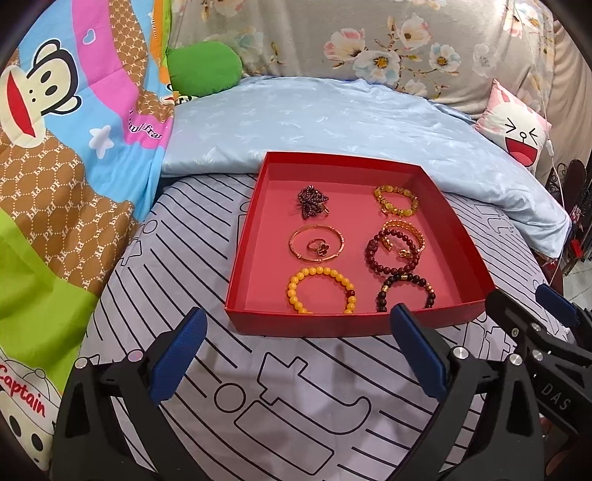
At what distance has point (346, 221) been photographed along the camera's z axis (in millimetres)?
281

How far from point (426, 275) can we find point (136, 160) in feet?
1.541

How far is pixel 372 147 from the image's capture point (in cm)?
37.3

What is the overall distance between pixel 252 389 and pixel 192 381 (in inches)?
2.02

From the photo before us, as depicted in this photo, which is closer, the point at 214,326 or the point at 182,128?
the point at 214,326

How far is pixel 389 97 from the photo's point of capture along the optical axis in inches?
29.57

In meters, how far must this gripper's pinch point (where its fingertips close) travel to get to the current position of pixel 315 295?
0.081

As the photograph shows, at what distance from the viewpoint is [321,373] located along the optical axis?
6.27 inches

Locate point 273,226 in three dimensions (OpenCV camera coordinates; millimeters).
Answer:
(-27, -16, 271)

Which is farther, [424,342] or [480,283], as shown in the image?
[480,283]

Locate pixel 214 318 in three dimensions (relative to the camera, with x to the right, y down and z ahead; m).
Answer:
(-0.074, 0.071, 0.189)

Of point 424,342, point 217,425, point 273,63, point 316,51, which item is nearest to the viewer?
point 424,342

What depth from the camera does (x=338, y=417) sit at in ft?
0.436

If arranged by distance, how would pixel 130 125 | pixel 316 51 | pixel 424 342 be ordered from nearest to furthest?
1. pixel 424 342
2. pixel 130 125
3. pixel 316 51

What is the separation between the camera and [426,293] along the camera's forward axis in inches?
8.15

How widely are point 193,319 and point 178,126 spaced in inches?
19.25

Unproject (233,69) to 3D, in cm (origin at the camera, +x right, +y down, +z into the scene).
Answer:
(-26.0, -71.2, 72.5)

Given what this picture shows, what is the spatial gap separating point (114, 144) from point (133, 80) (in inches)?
7.99

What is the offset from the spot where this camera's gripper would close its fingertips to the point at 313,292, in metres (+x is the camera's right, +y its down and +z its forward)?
(0.017, 0.014, 0.079)

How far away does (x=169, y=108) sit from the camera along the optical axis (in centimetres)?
44.1

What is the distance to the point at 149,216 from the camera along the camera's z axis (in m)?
0.282

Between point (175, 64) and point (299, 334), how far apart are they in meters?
0.949

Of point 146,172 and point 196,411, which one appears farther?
point 146,172

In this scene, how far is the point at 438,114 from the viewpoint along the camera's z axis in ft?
2.315

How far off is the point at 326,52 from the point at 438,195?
896mm

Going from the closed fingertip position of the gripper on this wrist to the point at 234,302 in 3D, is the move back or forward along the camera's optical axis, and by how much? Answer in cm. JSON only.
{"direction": "forward", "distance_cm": 3.4}

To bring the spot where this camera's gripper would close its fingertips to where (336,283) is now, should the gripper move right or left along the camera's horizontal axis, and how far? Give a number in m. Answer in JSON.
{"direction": "right", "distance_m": 0.039}
